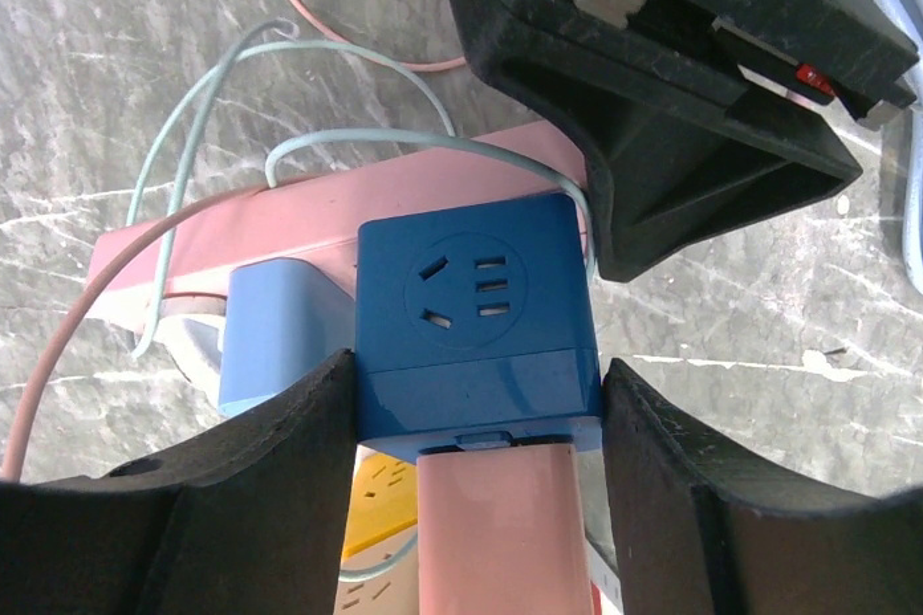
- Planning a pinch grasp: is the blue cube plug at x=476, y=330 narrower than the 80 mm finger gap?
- yes
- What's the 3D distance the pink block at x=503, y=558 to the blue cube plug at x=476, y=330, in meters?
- 0.053 m
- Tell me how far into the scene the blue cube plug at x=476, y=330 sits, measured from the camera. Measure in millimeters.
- 135 mm
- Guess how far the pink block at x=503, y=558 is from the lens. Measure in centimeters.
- 13.2 cm
